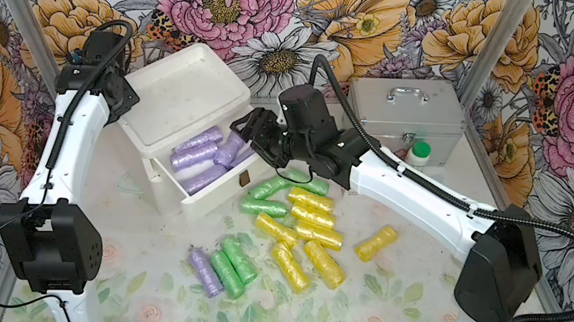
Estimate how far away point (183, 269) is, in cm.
91.1
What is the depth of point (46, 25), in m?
1.08
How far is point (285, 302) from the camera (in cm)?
86.8
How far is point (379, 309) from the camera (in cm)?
86.3
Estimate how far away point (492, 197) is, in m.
1.04
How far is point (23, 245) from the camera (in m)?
0.50
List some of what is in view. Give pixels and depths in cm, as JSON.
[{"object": "white drawer cabinet", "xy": [170, 91], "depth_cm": 93.3}, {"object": "white pulled-out drawer", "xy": [157, 165], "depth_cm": 81.6}, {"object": "silver metal case", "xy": [389, 108], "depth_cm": 101.4}, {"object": "white bottle green cap", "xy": [418, 155], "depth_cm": 100.0}]
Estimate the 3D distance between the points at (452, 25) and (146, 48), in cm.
81.0
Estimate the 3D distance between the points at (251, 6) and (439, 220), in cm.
72.1
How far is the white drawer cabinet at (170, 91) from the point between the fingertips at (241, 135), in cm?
21.7
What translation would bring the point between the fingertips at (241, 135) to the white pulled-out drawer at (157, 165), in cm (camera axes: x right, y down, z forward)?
-16.3, 5.8, -1.1
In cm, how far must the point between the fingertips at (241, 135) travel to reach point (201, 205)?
15.8
